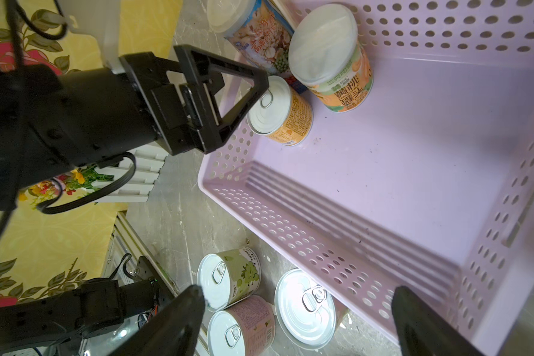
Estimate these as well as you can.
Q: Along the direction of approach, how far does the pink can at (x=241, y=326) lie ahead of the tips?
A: 3.7 in.
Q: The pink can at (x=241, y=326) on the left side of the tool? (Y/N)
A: Y.
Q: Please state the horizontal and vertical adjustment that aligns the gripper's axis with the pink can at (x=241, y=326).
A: 2.8 in to the left and 7.6 in down.
